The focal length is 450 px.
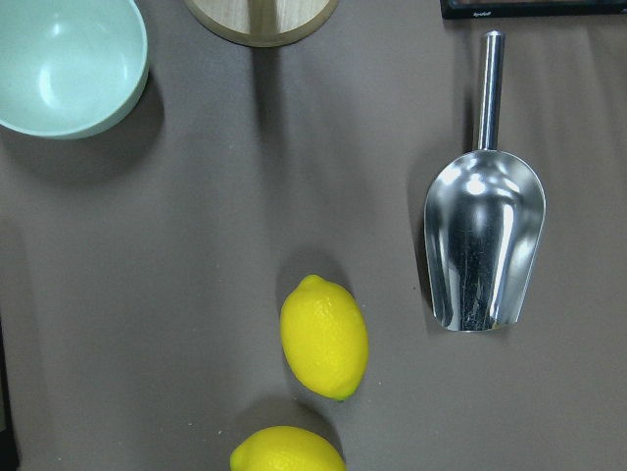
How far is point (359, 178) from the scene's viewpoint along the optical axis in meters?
0.39

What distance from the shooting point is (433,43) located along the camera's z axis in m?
0.41

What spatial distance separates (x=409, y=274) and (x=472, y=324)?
64mm

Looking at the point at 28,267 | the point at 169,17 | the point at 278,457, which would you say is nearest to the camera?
the point at 278,457

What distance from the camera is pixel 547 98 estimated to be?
0.41 m

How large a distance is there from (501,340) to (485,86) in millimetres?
210

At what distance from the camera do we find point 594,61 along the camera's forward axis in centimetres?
41.9

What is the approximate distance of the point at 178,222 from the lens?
14.82 inches

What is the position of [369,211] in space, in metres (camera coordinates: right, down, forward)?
(0.047, -0.019, 0.389)

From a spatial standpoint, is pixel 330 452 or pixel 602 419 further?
pixel 602 419

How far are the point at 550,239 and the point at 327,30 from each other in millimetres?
270

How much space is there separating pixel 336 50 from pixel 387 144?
3.78 inches

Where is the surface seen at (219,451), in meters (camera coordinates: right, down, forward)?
(-0.075, 0.172, 0.358)

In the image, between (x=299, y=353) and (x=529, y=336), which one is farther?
(x=529, y=336)

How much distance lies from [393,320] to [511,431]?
0.441 feet

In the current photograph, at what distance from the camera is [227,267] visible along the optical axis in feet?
1.23

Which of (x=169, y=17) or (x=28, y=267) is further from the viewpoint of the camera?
(x=169, y=17)

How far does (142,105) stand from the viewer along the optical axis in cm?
38.5

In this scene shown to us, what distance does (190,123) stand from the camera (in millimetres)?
386

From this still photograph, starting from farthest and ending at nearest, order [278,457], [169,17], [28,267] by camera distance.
1. [169,17]
2. [28,267]
3. [278,457]

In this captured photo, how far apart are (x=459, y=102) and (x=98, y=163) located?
31.7 centimetres

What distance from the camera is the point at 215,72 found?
1.289 feet

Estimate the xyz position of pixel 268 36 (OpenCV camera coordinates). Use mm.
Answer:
(-40, -171, 392)
